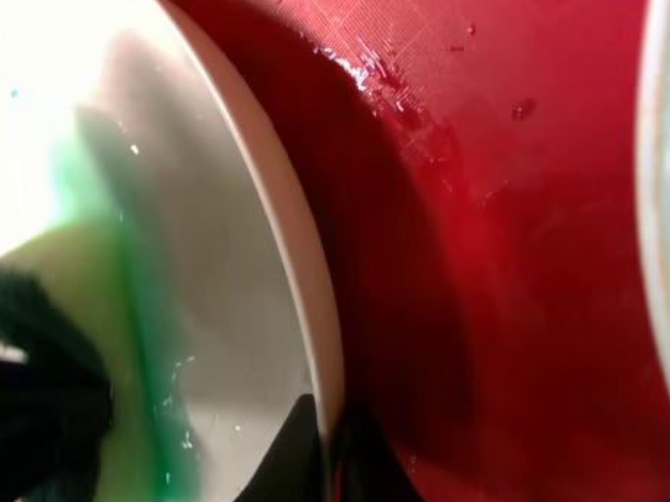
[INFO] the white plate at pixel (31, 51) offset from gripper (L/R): 80 millimeters to the left
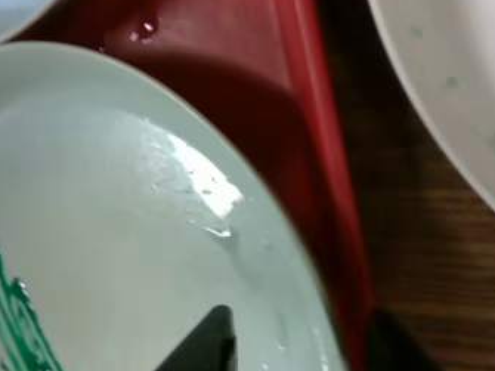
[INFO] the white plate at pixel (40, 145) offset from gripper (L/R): 79 millimeters to the left
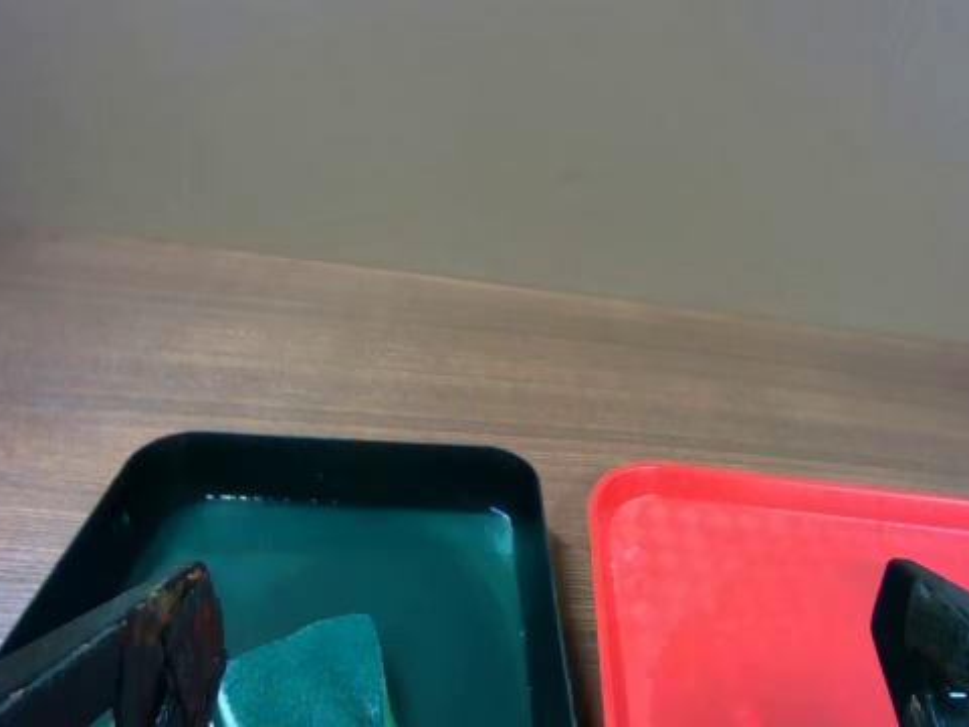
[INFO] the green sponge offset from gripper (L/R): 83 millimeters to the left
